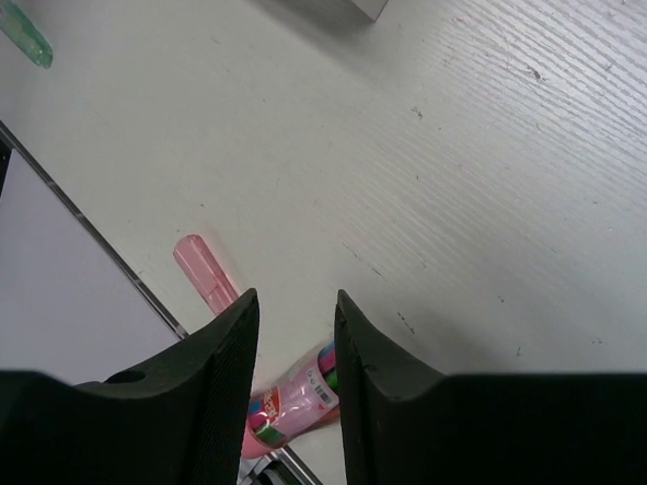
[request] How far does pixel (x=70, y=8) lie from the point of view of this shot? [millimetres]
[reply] 380 mm
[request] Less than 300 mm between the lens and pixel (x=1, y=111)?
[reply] no
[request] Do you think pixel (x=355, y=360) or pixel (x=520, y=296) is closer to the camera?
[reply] pixel (x=355, y=360)
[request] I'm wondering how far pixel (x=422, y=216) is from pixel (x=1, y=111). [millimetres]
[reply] 469 mm
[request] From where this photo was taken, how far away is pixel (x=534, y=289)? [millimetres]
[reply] 231 mm
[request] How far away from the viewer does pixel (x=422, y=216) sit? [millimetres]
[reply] 255 mm
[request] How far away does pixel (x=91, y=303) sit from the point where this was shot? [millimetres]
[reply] 418 mm
